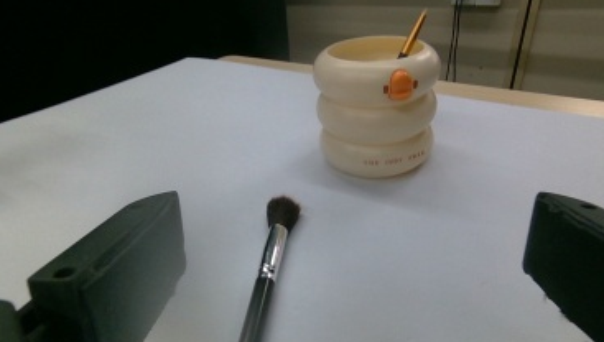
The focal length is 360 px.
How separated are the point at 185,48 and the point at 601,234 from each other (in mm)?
1457

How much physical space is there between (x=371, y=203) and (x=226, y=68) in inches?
17.87

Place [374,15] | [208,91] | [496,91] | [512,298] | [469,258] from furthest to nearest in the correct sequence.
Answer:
1. [374,15]
2. [208,91]
3. [496,91]
4. [469,258]
5. [512,298]

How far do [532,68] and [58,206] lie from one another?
5.120 ft

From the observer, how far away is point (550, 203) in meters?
0.075

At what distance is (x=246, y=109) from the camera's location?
18.68 inches

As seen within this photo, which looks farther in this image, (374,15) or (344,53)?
(374,15)

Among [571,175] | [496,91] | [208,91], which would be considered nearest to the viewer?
[571,175]

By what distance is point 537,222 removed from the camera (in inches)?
3.14

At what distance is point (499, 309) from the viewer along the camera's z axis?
0.190 metres

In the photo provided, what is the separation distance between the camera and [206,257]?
0.252 meters

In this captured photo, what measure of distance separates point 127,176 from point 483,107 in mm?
392

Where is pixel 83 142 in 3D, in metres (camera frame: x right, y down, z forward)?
(-0.261, -0.034, 0.441)

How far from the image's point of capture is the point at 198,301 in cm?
22.1

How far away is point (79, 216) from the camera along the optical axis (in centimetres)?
31.1

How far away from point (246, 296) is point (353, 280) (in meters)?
0.067

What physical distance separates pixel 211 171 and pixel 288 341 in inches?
7.88

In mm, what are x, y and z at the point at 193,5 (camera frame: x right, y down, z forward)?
(-396, -606, 1342)

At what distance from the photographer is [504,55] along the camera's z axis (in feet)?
4.504

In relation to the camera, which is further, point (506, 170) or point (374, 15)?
point (374, 15)

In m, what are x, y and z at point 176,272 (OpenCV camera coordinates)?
(-0.030, 0.024, 0.086)

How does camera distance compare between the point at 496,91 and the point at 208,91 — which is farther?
the point at 208,91

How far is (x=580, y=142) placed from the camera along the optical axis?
12.69 inches
